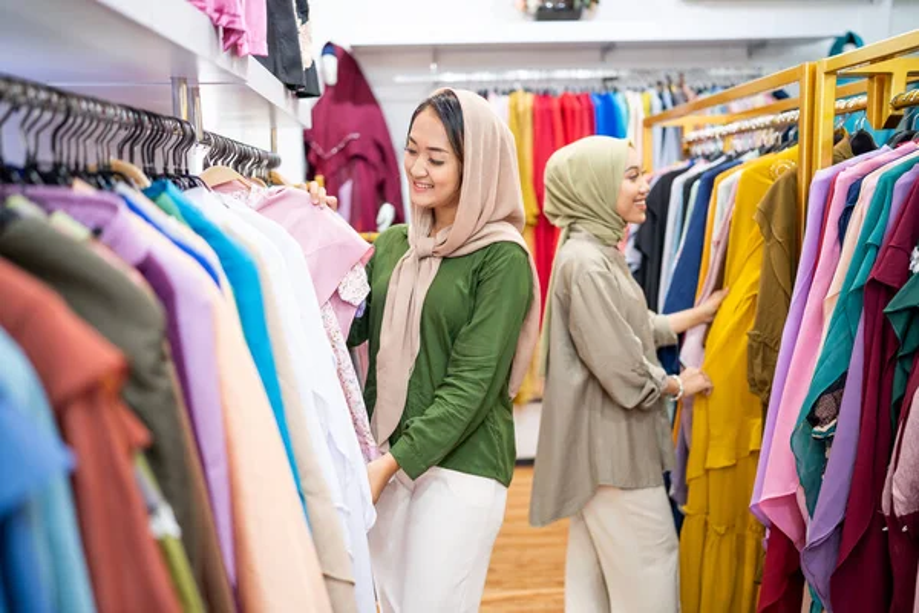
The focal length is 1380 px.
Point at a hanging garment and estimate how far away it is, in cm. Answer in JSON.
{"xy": [803, 367], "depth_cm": 315.2}
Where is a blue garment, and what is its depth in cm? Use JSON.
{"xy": [245, 304], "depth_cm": 226.7}
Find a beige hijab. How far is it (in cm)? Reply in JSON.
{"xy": [457, 241], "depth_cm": 320.9}
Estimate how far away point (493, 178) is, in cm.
323.0
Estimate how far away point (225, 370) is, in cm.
209.4
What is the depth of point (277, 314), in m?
2.315
